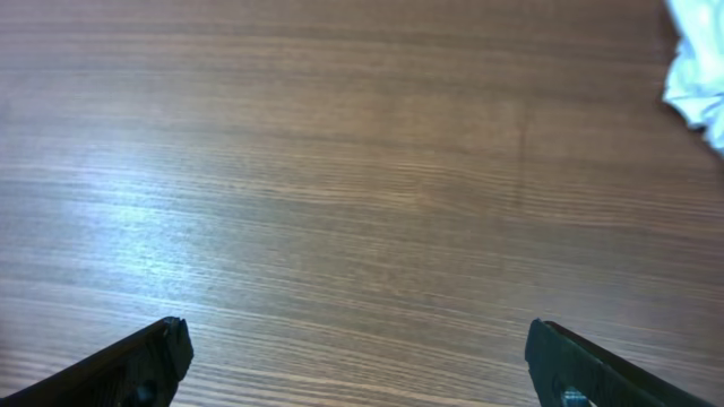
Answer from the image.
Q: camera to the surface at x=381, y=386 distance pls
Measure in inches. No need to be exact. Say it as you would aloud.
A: Nine inches
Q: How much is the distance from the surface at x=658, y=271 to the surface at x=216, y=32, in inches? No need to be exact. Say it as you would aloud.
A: Sixteen inches
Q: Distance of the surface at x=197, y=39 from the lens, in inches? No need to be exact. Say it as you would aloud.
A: Thirteen inches
